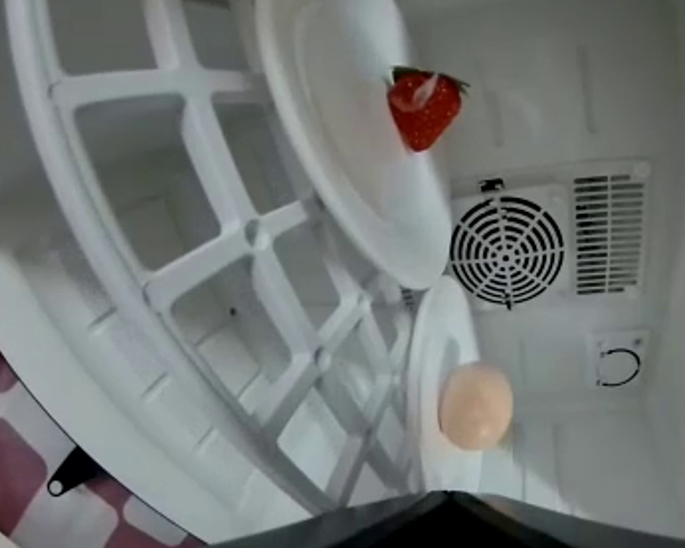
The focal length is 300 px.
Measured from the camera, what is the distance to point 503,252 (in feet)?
0.59

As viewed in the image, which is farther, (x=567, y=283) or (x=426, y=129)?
(x=567, y=283)

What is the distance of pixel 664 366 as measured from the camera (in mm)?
140

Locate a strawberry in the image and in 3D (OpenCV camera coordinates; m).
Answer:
[426, 107], at (0.032, -0.074, 0.125)

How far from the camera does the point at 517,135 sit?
0.16 metres

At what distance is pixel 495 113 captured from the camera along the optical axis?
16.1cm

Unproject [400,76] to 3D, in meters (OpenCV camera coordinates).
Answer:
(0.020, -0.090, 0.129)

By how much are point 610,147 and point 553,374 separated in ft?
0.62

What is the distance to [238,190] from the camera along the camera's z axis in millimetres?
67

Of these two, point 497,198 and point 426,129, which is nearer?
point 426,129

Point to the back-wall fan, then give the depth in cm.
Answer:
(509, 250), 17.9 cm

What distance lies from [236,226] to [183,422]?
23.0 cm

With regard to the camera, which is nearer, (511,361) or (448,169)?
(448,169)

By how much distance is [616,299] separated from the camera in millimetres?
158

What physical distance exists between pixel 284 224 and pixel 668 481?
11.44 inches

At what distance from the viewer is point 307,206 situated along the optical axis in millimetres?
85

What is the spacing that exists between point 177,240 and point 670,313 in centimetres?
40.0

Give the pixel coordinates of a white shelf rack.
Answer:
[151, 242]

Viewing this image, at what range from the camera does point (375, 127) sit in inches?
4.63

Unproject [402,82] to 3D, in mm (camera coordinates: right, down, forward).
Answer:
(21, -85, 126)

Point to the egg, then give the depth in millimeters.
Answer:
(476, 408), 119 millimeters
